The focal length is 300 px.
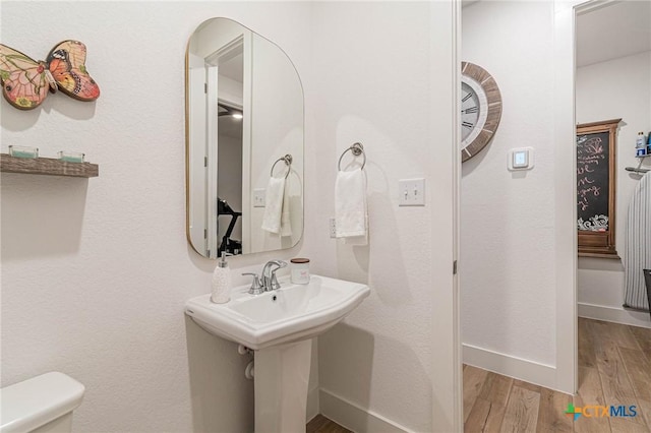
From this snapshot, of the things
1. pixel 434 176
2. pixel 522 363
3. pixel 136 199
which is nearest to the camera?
pixel 136 199

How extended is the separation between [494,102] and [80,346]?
8.22 ft

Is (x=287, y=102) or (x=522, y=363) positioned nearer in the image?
(x=287, y=102)

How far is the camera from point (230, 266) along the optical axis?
4.34ft

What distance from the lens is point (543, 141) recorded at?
74.1 inches

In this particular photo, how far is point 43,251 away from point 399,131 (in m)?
1.34

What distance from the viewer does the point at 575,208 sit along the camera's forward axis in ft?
5.83

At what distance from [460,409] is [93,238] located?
154 centimetres

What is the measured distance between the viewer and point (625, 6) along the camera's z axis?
2258 millimetres

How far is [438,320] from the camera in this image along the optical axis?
1277 millimetres

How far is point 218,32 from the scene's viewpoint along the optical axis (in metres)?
1.26

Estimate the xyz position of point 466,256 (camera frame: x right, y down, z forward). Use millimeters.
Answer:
(1020, 291, 2193)

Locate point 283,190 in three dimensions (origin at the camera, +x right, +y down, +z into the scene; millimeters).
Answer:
(-215, -132, 1540)

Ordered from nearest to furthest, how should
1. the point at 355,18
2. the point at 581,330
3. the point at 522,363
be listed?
the point at 355,18 → the point at 522,363 → the point at 581,330

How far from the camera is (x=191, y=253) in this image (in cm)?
119

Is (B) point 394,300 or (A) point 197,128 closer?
(A) point 197,128

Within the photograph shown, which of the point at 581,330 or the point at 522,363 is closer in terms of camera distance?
the point at 522,363

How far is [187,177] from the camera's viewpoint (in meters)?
1.16

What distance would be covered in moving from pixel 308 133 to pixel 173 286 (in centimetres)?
102

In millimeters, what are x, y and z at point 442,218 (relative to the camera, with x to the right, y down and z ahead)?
(488, 6, 1257)

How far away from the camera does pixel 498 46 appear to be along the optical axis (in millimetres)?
2055

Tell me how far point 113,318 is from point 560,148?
2356mm

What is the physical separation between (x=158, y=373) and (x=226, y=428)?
1.44 ft
